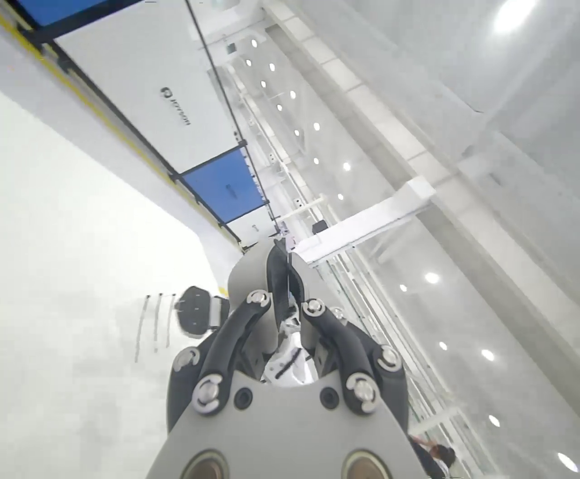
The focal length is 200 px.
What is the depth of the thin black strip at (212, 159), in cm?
256.5
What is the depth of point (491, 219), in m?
2.489
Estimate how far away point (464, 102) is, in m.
2.303
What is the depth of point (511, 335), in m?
2.706
